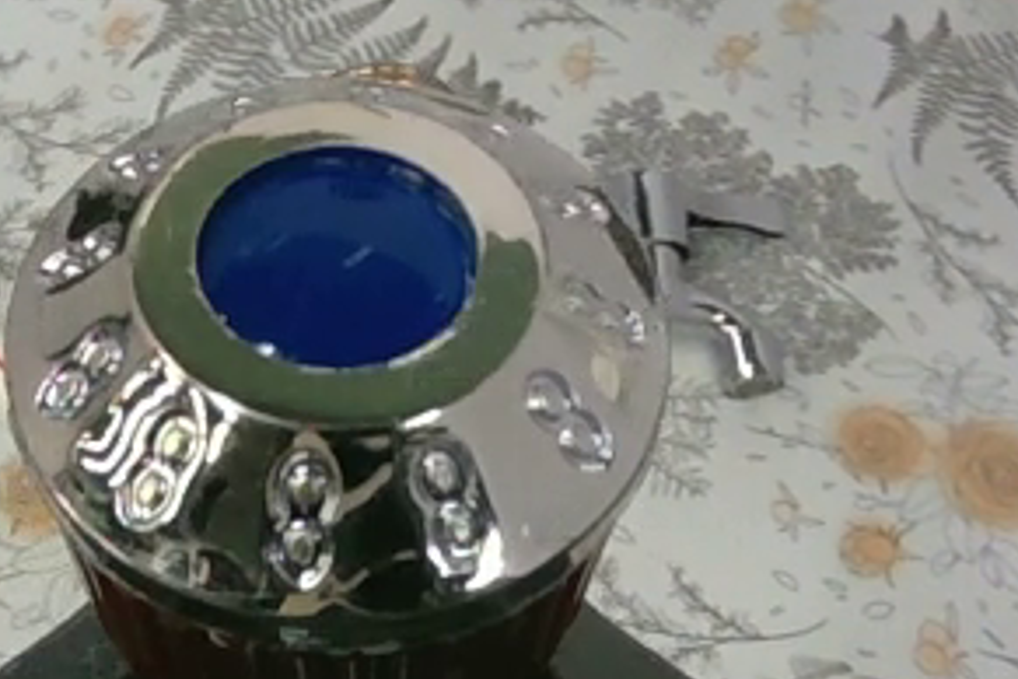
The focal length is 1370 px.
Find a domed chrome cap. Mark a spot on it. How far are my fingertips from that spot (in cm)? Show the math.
Where the fingertips would meet: pixel (338, 534), depth ≈ 14.9 cm
Domed chrome cap: pixel (337, 334), depth ≈ 7.6 cm
Forward = object depth - fingertip depth = 7.6 - 14.9 = -7.3 cm
Right of the fingertips ≈ 0.1 cm
Down from the fingertips ≈ -2.0 cm
Distance = √(forward² + right² + down²) = √((-7.3)² + 0.1² + (-2.0)²) = 7.6 cm
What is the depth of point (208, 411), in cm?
7.5
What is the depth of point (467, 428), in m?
0.072
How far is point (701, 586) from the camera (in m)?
0.440
